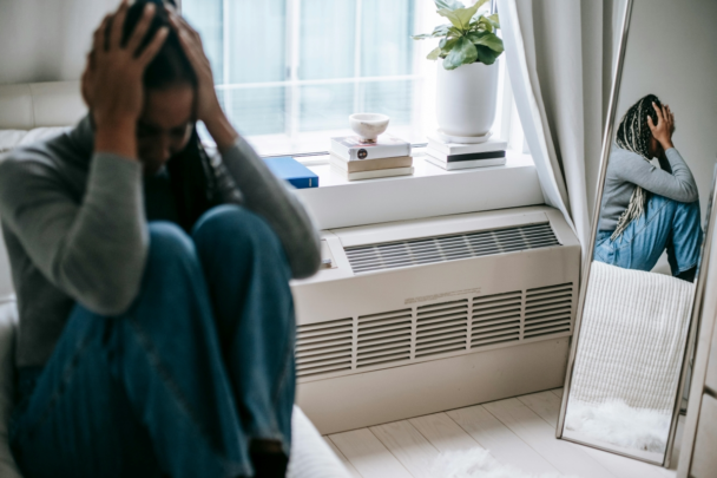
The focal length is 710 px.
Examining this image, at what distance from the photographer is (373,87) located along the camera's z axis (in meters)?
2.34

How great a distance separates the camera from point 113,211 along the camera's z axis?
0.71 m

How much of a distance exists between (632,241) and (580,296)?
8.0 inches

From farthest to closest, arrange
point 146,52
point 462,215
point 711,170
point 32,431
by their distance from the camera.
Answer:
1. point 462,215
2. point 711,170
3. point 32,431
4. point 146,52

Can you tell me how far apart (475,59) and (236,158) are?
4.39ft

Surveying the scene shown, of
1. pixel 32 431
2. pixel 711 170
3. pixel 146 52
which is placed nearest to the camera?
pixel 146 52

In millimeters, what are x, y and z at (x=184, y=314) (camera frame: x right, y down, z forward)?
(-178, 77, 730)

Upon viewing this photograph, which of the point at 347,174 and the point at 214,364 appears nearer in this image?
the point at 214,364

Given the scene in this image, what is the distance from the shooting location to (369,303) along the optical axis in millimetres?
1913

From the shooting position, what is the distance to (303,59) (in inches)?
86.7

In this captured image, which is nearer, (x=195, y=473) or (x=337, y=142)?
(x=195, y=473)

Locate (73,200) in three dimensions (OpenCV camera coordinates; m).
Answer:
(-0.31, -0.04, 0.77)

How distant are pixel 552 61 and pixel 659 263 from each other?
0.63 meters

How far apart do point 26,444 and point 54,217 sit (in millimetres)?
338

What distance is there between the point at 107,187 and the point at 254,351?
0.75 ft

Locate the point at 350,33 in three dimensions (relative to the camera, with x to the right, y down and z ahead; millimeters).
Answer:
(-24, -645, 2244)

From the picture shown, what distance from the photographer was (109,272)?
0.70 metres

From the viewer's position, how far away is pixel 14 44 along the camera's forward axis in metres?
1.42

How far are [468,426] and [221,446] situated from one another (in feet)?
4.65

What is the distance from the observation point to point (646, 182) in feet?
6.03

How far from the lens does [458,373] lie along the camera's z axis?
2107 mm

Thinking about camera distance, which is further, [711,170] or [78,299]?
[711,170]

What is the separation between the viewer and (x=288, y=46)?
216 cm
